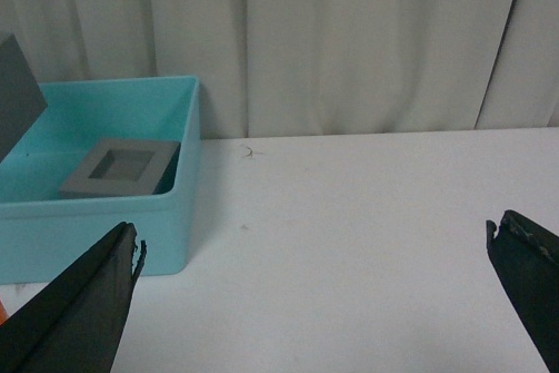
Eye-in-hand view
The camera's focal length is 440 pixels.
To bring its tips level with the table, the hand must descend 27cm.
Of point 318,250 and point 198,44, point 318,250 is lower.
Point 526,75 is 9cm above the table.
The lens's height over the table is 34cm.
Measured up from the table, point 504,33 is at 15cm.
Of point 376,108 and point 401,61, point 376,108 is lower.
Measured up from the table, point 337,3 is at 19cm.
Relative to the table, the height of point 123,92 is 9cm.
